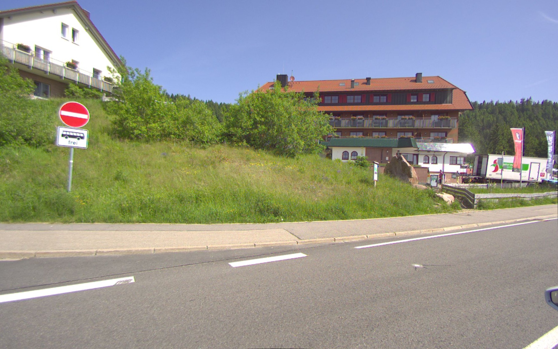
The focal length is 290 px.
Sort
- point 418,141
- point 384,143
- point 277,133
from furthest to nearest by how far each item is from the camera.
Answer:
point 418,141
point 384,143
point 277,133

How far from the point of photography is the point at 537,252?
5.92 metres

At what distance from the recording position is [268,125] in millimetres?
19620

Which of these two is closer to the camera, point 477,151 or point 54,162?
point 54,162

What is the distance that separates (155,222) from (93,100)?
71.9ft

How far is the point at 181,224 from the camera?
7.53m

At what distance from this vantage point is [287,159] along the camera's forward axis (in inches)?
665

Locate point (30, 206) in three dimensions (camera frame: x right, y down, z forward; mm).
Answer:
(-6864, 796, 7831)

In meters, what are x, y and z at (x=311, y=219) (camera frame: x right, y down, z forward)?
(0.96, 1.27, 8.91)

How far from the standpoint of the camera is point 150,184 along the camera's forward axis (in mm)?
9913

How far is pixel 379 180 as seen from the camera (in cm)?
1625

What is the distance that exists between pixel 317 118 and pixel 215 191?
460 inches

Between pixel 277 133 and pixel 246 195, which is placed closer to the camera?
pixel 246 195

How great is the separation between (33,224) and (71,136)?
8.65 feet

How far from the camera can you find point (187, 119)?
17.5 metres

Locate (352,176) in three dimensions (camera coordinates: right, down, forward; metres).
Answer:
(3.93, -0.01, 15.65)

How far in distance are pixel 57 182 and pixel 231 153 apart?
8.61 meters

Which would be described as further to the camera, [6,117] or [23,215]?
[6,117]

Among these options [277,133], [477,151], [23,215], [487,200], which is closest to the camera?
[23,215]

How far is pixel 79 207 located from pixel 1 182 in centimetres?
317

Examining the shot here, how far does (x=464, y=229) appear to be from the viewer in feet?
27.9

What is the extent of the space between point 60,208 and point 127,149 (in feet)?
22.1

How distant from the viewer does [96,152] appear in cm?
1331
